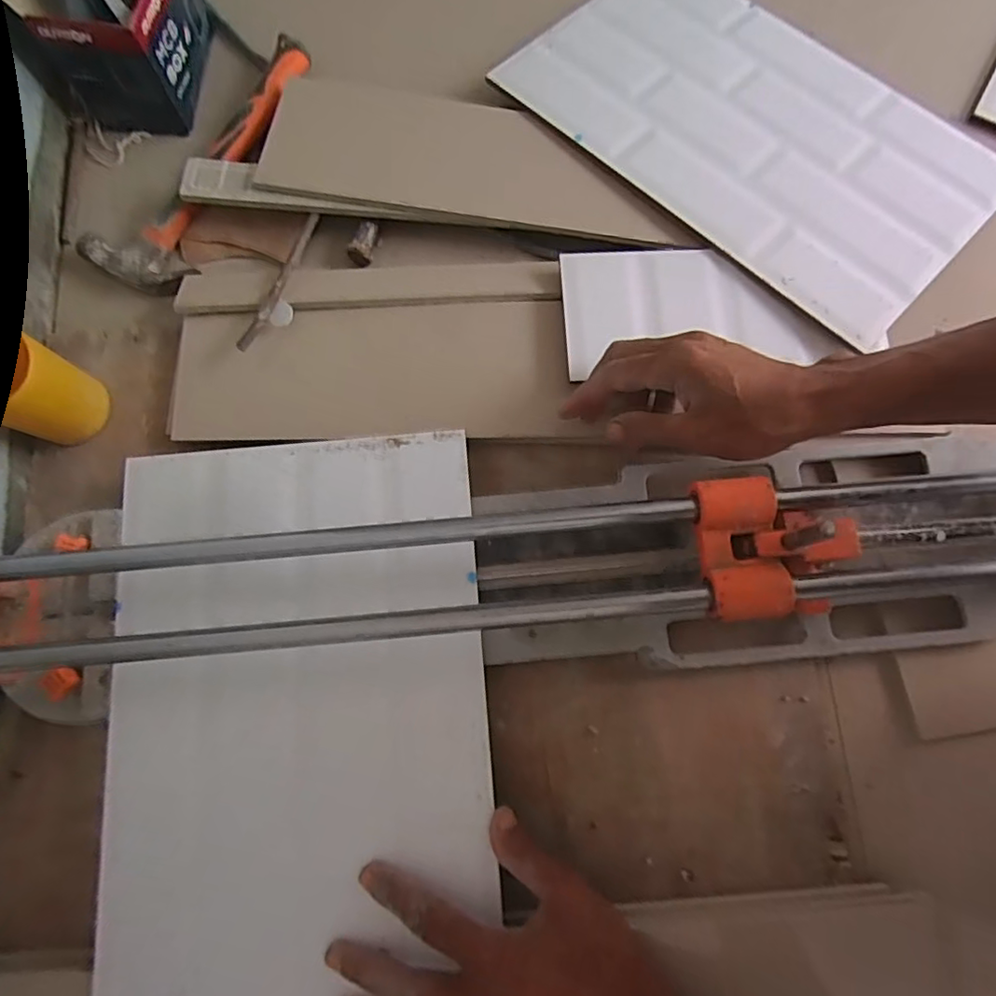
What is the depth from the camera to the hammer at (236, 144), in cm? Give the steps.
Edges: (310, 58), (100, 270)
Actual span parallel to the image plane ≈ 26.3 cm
Apparent span = √((310 − 100)² + (270 − 58)²) = 298 px
Focal length ≈ 580 px
Depth = focal length × actual span / apparent span = 580 × 26.3 / 298 = 51.2 cm
